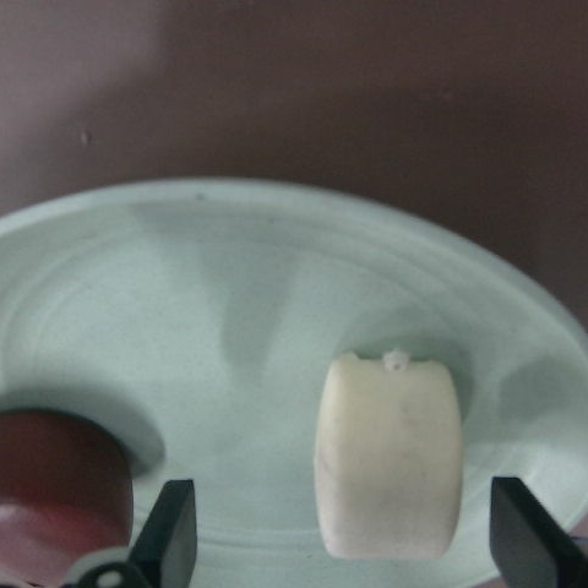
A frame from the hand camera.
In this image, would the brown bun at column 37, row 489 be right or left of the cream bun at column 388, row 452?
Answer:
Left.
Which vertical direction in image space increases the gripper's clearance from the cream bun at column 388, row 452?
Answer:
Down.
